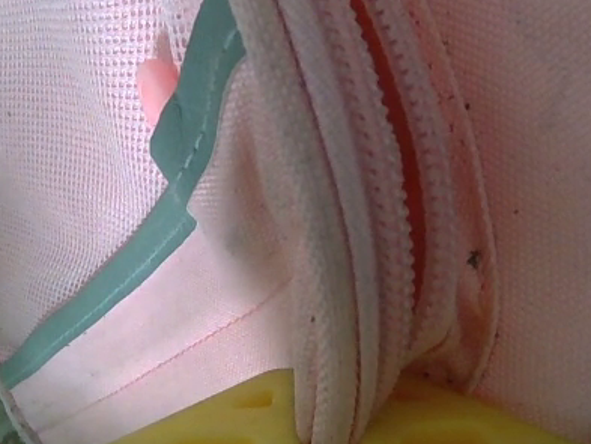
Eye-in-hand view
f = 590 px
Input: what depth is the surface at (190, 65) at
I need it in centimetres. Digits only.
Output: 8.2
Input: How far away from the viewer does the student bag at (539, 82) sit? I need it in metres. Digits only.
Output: 0.067
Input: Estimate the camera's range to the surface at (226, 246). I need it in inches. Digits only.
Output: 3.8
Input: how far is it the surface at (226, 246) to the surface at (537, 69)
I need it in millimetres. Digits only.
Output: 54
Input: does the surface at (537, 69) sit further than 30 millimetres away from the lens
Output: Yes.
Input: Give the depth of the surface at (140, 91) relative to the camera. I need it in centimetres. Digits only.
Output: 9.9
